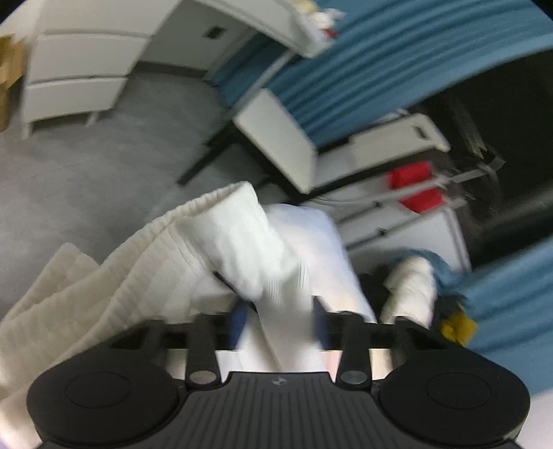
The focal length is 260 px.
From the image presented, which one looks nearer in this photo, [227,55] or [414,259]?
[414,259]

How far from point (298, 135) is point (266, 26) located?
547 millimetres

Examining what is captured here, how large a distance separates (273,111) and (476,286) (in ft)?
4.463

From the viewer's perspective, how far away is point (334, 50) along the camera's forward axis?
3.821 feet

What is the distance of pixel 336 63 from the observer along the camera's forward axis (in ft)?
3.885

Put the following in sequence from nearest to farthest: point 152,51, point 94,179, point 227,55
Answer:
point 94,179, point 152,51, point 227,55

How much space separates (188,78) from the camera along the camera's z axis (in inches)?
55.84

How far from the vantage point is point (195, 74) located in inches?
56.53

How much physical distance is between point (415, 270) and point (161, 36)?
176.4 centimetres

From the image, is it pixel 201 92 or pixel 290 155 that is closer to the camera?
pixel 290 155

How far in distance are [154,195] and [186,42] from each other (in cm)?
96.2

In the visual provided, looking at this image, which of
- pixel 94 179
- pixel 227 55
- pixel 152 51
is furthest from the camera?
pixel 227 55

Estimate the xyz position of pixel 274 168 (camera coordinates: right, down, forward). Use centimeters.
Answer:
(-1.2, -27.2, 95.2)

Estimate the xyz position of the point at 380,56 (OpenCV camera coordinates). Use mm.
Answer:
(561, -1012, 1079)

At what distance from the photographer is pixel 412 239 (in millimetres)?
1366

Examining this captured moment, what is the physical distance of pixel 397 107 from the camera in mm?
1120

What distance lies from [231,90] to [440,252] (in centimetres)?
168.5

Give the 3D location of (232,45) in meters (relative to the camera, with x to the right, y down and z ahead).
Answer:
(-0.300, -1.273, 1.314)

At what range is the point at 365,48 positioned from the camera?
108.5 cm

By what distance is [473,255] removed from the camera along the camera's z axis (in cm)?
125.8

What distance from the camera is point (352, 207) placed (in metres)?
1.400

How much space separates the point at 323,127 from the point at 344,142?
20.9cm

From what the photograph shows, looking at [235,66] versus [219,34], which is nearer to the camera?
[219,34]
